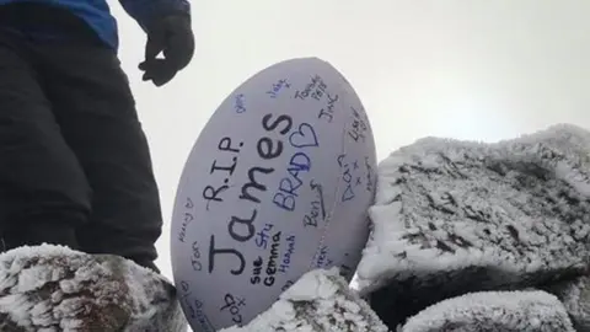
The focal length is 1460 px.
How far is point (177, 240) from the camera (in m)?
2.864
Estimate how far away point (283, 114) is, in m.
2.870
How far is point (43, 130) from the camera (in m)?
3.256
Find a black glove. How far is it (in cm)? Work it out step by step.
Pixel: (170, 46)
Edges: (154, 84), (182, 15)
Span in the image = √((182 - 154)² + (84 - 15)²) = 74 px
Real span ≈ 19.0 cm
Distance from the camera = focal length · real span / span in the image = 1460 · 19.0 / 74 = 374.9 cm
